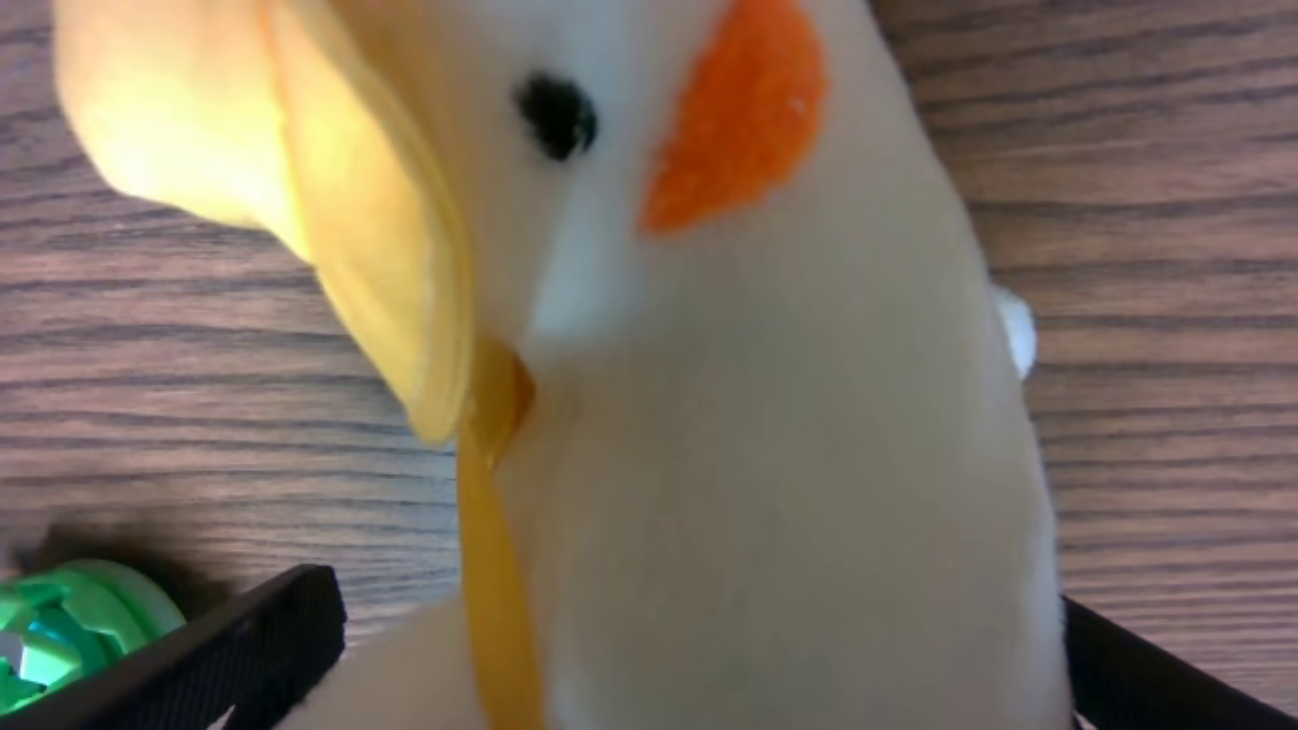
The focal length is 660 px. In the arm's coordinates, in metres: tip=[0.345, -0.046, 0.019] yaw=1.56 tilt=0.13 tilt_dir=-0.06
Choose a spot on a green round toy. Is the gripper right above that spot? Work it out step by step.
Green round toy: pixel (84, 611)
Going straight down, the gripper lands at: (644, 478)
Offset right in the picture ≈ -0.100 m
Offset up in the picture ≈ -0.021 m
Picture right, in the arm's axes = (cos(yaw), sin(yaw)) = (cos(1.56), sin(1.56)) = (0.011, 1.000)
Picture up, in the arm's axes = (-sin(yaw), cos(yaw)) = (-1.000, 0.011)
Move = offset right × picture right + offset up × picture up = -0.100 × (0.011, 1.000) + (-0.021) × (-1.000, 0.011) = (0.020, -0.100) m
New position = tip + move = (0.345, -0.046) + (0.020, -0.100) = (0.365, -0.146) m
Length of the move = √(0.020² + (-0.100)²) = 0.102 m
Lined up (within 0.02 m)? 0.102 ≥ 0.02, so no
